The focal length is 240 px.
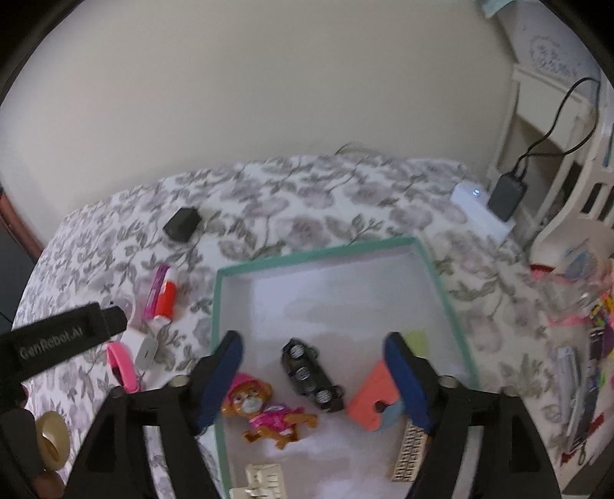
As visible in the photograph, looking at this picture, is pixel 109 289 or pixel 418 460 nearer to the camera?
pixel 418 460

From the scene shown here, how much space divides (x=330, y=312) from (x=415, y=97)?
0.44m

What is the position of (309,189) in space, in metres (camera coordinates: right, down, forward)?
(-0.003, -0.132, 0.370)

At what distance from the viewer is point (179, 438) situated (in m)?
0.04

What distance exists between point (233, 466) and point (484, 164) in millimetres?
734

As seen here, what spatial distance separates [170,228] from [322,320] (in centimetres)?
25.9

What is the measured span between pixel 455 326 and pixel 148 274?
1.344 ft

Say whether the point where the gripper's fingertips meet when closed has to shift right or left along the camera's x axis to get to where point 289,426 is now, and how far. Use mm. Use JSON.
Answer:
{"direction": "left", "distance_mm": 19}

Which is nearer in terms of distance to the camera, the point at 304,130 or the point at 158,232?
the point at 158,232

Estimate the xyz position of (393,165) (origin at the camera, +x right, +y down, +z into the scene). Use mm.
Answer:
(159, -203, 406)

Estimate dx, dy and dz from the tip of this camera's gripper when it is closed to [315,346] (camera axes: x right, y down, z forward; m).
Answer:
(0.003, 0.039, 0.096)

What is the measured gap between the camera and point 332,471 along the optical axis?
0.15 meters

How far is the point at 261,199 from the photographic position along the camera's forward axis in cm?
36.5

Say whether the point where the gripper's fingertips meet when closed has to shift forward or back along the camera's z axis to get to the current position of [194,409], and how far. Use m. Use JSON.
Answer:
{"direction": "back", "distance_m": 0.072}

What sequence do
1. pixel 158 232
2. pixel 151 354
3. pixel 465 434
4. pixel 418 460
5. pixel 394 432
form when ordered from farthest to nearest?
1. pixel 158 232
2. pixel 151 354
3. pixel 394 432
4. pixel 418 460
5. pixel 465 434

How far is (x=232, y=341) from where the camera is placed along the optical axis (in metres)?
0.09

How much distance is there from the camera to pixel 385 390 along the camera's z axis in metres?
0.18

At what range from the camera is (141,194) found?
44.7 centimetres

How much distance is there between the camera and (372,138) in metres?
0.43

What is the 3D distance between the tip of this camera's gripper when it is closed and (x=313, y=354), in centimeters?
8.7

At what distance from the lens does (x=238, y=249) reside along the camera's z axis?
0.31m

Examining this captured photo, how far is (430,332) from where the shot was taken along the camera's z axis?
220 mm

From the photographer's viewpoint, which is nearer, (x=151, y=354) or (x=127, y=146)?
(x=151, y=354)

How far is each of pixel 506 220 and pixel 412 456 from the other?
0.34 meters

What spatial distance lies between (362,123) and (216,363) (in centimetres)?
48.6

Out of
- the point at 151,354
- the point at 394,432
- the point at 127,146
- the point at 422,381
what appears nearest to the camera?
the point at 422,381

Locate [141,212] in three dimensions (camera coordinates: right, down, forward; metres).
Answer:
(-0.367, -0.125, 0.402)
